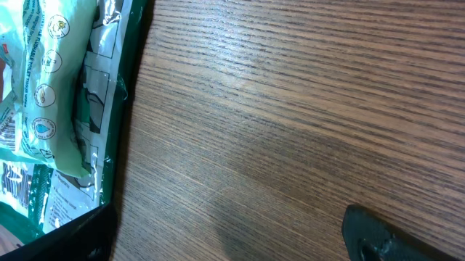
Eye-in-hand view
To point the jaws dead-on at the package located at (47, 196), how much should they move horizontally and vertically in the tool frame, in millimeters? Left: 145 millimeters, down: 54 millimeters.
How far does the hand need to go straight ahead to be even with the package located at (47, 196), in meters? 0.073 meters.
